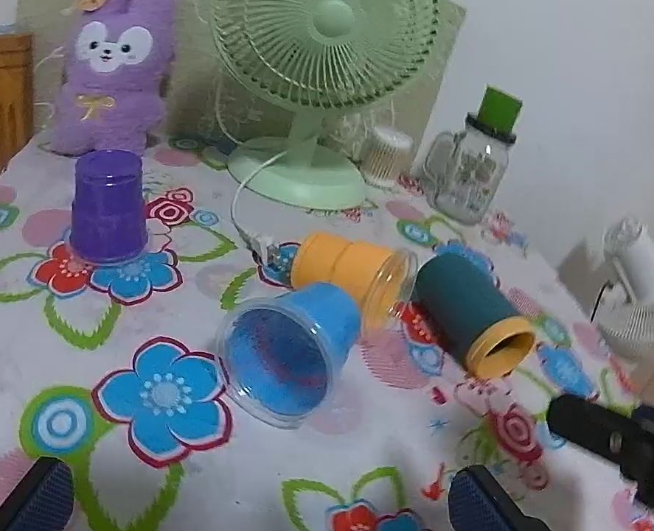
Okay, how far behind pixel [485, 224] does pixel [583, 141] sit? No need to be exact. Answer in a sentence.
Pixel [583, 141] sits deeper in the scene than pixel [485, 224], by 0.11 meters.

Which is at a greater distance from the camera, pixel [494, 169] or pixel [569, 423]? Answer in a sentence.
Of the pair pixel [494, 169] and pixel [569, 423], the one farther out is pixel [494, 169].

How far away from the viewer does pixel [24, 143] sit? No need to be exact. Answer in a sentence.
From the viewpoint of this photo, pixel [24, 143] is 0.49 meters away.

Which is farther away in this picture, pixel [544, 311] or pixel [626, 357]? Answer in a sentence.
Checking pixel [544, 311] against pixel [626, 357], the farther from the camera turns out to be pixel [626, 357].

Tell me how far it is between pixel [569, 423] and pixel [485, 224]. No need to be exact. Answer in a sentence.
Going straight from pixel [569, 423] to pixel [485, 224] covers 0.52 meters.

